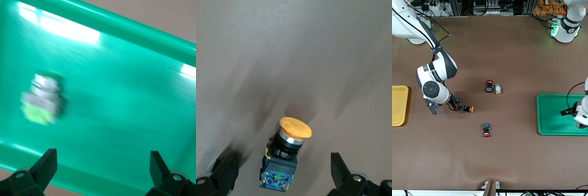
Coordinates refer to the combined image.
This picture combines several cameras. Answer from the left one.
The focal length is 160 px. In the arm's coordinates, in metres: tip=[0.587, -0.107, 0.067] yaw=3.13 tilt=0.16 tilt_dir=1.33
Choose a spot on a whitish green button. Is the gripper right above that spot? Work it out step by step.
Whitish green button: pixel (41, 102)
Going straight down, the gripper lands at: (108, 129)
Error right in the image: about -0.079 m
Error up in the image: about 0.052 m
Image right, in the arm's axes = (cos(yaw), sin(yaw)) = (cos(3.13), sin(3.13)) = (-1.000, 0.012)
Image up, in the arm's axes = (-sin(yaw), cos(yaw)) = (-0.012, -1.000)
Move = error right * image right + error up * image up = -0.079 * (-1.000, 0.012) + 0.052 * (-0.012, -1.000) = (0.078, -0.053) m
Goal = tip + move = (0.587, -0.107) + (0.078, -0.053) = (0.665, -0.160) m
Length of the move = sqrt(0.078^2 + (-0.053)^2) = 0.094 m
Lined up (within 0.02 m)? 0.094 >= 0.02, so no
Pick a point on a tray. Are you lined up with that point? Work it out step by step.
Tray: pixel (145, 81)
Going straight down, the gripper lands at: (108, 129)
Error right in the image: about 0.052 m
Error up in the image: about 0.072 m
Image right, in the arm's axes = (cos(yaw), sin(yaw)) = (cos(3.13), sin(3.13)) = (-1.000, 0.012)
Image up, in the arm's axes = (-sin(yaw), cos(yaw)) = (-0.012, -1.000)
Move = error right * image right + error up * image up = 0.052 * (-1.000, 0.012) + 0.072 * (-0.012, -1.000) = (-0.053, -0.071) m
Goal = tip + move = (0.587, -0.107) + (-0.053, -0.071) = (0.534, -0.178) m
Length of the move = sqrt((-0.053)^2 + (-0.071)^2) = 0.089 m
Lined up (within 0.02 m)? 0.089 >= 0.02, so no
